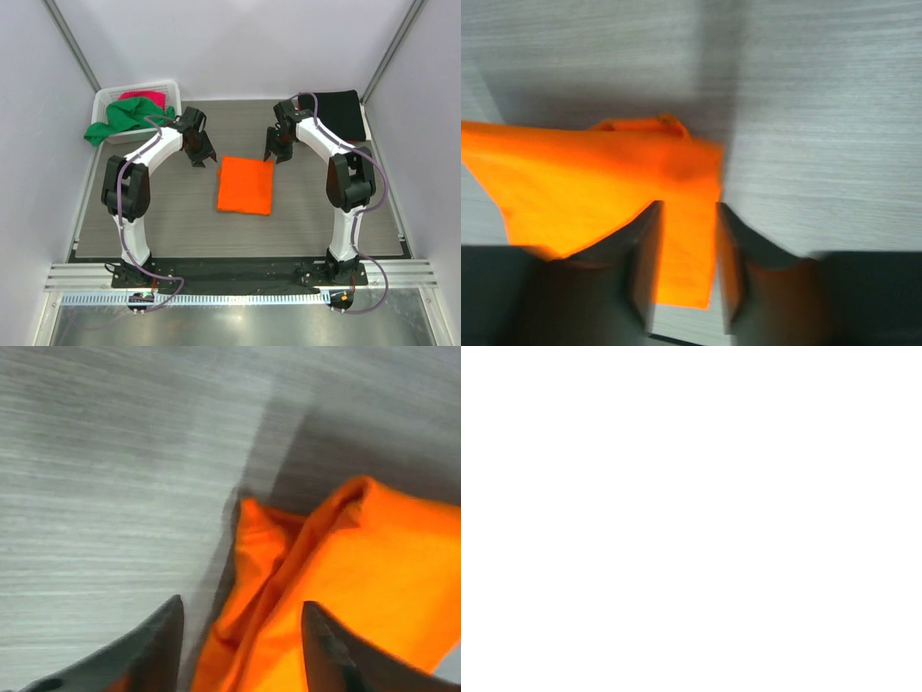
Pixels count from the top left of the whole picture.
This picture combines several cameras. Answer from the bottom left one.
Length of the straight line joining the orange t-shirt seen at x=382, y=572 and pixel x=308, y=528? (in cm)
about 4.2 cm
Range to the orange t-shirt seen at x=382, y=572? (in cm)
about 19.0 cm
How far away does pixel x=131, y=620 sit from the point where this was shot? (in cm)
about 22.8 cm
How far is pixel x=180, y=405 from where the picture was taken? (in cm)
about 17.6 cm
camera to pixel x=280, y=375 distance pls
(in cm)
about 18.3 cm
Check whether the distance from the camera to pixel x=308, y=528 is below 9.1 cm.
no
